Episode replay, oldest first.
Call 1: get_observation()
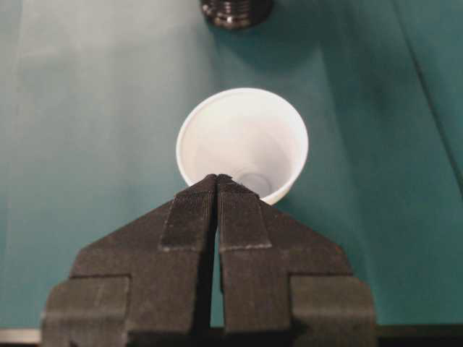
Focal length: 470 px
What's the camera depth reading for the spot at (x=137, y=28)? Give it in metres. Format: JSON {"answer_m": 0.42}
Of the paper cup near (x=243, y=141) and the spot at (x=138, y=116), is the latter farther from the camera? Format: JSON {"answer": true}
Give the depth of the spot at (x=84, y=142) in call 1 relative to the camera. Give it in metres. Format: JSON {"answer_m": 0.38}
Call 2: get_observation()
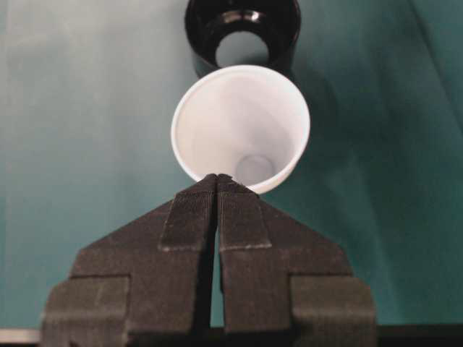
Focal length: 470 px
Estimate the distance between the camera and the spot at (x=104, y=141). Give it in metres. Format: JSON {"answer_m": 0.37}
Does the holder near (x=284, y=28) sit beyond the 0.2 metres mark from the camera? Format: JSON {"answer": true}
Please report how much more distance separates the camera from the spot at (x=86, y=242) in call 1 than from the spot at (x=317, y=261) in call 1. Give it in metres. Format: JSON {"answer_m": 0.26}
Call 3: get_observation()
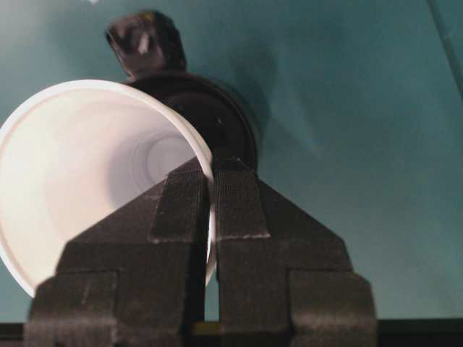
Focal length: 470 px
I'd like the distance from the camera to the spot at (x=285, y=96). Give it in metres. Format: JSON {"answer_m": 0.25}
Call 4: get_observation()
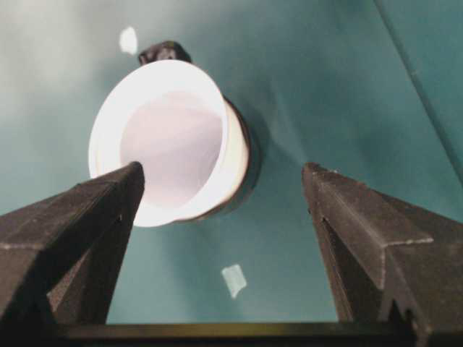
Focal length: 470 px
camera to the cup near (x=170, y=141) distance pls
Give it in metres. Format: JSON {"answer_m": 0.27}
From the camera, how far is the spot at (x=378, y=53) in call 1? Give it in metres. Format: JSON {"answer_m": 0.38}
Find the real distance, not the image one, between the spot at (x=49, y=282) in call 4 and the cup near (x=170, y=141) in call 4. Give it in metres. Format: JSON {"answer_m": 0.19}
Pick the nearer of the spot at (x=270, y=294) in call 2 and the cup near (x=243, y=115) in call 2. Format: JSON {"answer": "spot at (x=270, y=294) in call 2"}
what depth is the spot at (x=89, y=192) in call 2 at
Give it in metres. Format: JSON {"answer_m": 0.36}
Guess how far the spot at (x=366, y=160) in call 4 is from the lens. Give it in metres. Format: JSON {"answer_m": 0.29}
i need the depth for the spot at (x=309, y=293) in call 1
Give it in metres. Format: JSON {"answer_m": 0.08}
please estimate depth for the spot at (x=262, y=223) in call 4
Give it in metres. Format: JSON {"answer_m": 0.30}
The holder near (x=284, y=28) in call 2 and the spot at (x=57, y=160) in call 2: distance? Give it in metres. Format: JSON {"answer_m": 0.20}
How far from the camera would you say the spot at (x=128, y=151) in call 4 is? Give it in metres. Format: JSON {"answer_m": 0.25}
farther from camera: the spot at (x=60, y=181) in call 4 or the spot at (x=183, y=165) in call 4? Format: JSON {"answer": "spot at (x=60, y=181) in call 4"}
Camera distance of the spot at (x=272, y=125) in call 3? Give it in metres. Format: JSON {"answer_m": 0.25}
